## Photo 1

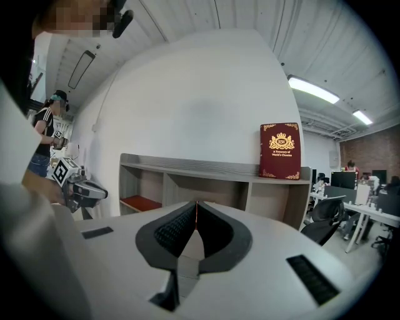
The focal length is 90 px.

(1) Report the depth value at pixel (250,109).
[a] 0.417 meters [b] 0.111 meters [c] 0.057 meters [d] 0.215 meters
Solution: [a]
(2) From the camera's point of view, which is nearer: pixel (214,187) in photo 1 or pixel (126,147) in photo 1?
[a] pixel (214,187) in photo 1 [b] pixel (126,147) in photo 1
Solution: [a]
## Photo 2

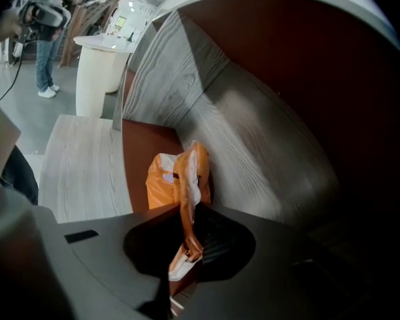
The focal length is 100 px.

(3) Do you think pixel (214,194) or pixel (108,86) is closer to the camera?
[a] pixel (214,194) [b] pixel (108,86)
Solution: [a]
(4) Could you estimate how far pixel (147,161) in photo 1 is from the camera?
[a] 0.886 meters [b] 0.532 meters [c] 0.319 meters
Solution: [b]
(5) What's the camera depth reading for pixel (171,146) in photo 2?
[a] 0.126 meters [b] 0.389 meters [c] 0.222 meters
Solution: [c]
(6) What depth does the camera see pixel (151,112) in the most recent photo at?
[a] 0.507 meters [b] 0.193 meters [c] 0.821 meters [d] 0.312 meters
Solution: [b]
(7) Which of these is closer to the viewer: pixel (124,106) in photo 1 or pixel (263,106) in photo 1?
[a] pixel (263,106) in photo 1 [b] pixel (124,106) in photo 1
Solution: [a]
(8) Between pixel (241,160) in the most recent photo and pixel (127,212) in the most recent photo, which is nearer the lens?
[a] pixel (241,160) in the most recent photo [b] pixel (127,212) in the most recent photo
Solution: [a]
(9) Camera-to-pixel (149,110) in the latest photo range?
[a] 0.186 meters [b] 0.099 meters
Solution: [a]
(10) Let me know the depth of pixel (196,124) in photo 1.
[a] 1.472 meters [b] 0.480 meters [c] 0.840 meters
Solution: [b]
